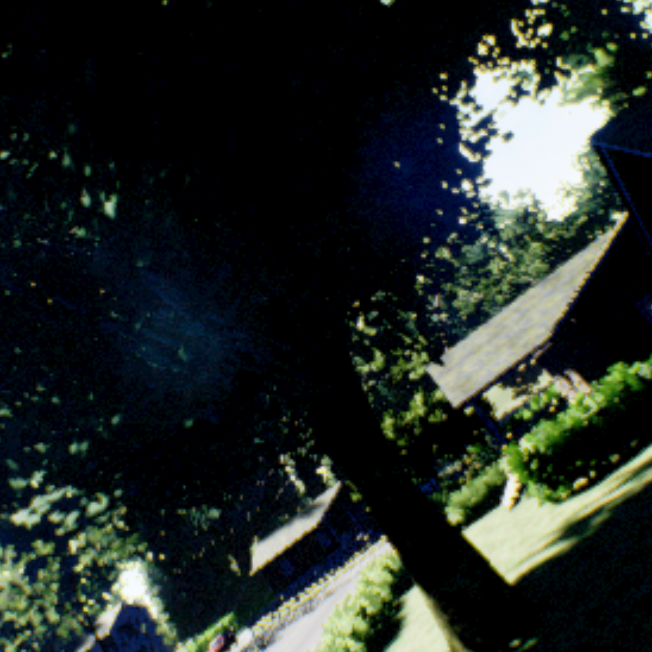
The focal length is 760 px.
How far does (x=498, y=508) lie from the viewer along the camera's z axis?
116ft

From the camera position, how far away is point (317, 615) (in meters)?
46.5

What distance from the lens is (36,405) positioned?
1007cm

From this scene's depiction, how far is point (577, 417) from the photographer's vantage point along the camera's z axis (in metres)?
25.9

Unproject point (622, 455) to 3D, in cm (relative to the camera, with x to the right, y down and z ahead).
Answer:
(941, 401, 2531)

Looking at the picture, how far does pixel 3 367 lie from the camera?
33.5 feet

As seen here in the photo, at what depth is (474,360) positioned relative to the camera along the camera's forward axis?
32193 millimetres

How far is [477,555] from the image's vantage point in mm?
17016

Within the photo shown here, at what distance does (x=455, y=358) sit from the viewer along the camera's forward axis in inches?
1337

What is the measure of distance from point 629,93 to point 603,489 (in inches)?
1104

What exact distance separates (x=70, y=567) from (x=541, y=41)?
734 inches

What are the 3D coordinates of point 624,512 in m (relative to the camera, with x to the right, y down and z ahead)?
(7.09, 4.36, 19.02)

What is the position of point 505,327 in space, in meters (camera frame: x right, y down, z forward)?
(7.58, -0.12, 33.03)

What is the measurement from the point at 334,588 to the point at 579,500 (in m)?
34.6

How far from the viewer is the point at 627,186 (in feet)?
36.9
